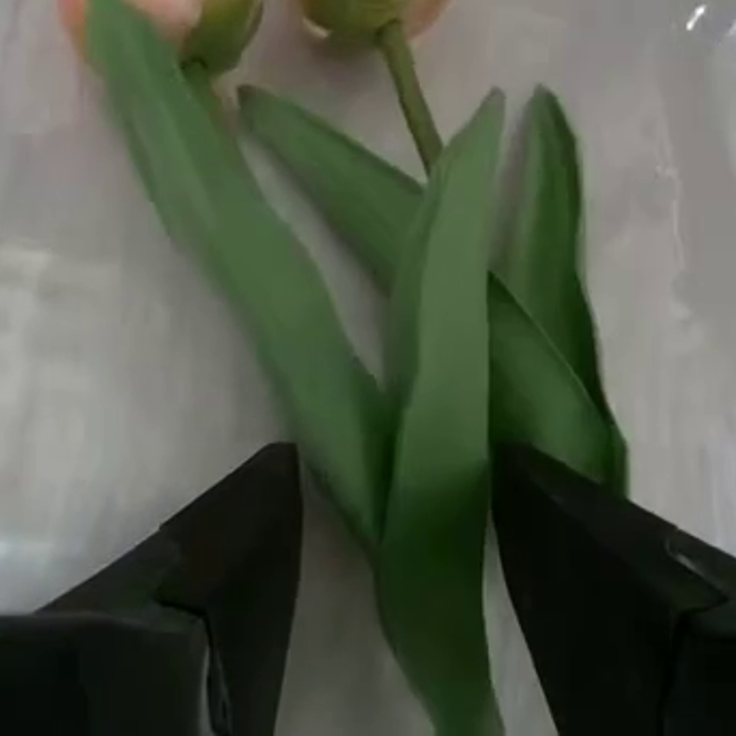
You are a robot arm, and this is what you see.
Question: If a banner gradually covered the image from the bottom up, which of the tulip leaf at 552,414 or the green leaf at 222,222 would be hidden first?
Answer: the tulip leaf

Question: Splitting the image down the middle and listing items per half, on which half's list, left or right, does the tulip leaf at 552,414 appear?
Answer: right

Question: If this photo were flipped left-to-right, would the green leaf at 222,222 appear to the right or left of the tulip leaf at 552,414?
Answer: right

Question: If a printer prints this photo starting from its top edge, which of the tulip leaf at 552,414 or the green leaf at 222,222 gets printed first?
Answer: the green leaf

